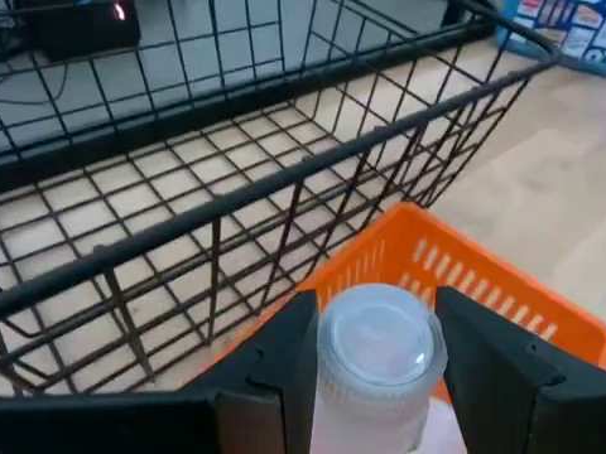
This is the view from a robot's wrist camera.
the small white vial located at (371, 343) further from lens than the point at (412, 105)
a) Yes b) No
b
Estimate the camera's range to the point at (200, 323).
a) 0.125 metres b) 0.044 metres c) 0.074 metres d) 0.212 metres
d
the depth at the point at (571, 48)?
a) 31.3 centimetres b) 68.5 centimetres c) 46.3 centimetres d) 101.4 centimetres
c
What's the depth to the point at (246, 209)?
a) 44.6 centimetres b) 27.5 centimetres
b
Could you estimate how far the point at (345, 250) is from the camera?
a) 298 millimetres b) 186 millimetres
b
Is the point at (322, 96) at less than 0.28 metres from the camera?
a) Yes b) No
b
